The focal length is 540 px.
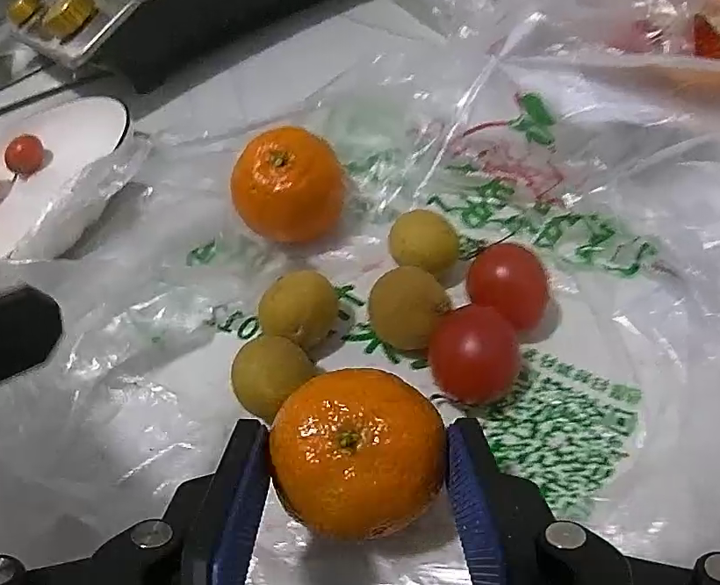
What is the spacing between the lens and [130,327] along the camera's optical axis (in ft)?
0.65

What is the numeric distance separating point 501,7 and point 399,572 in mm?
278

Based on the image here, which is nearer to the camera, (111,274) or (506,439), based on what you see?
(506,439)

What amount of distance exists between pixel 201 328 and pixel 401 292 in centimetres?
8.0

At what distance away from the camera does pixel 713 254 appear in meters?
0.14

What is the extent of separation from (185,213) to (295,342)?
105 mm

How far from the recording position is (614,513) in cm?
12.6

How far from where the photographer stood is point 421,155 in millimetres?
220

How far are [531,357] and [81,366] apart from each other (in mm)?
164

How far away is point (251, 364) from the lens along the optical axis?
0.15m

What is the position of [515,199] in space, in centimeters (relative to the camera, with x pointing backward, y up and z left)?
(-20.9, 3.7, -6.2)

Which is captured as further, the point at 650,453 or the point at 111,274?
the point at 111,274

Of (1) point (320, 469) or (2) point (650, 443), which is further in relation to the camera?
(2) point (650, 443)

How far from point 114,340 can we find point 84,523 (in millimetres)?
74

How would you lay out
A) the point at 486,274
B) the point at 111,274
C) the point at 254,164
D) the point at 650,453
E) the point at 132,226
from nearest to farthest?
the point at 650,453, the point at 486,274, the point at 254,164, the point at 111,274, the point at 132,226

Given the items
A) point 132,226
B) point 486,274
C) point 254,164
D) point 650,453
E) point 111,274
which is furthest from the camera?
point 132,226

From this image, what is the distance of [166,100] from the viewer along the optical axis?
1.146ft

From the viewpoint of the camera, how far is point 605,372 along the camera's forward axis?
15.6 centimetres

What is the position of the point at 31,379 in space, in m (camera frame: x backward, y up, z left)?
(-0.188, -0.035, 0.133)

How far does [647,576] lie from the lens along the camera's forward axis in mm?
69

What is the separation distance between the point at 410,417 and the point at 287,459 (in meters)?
0.03

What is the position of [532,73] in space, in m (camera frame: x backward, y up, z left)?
(-0.190, 0.084, -0.067)

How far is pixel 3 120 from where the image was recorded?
428mm
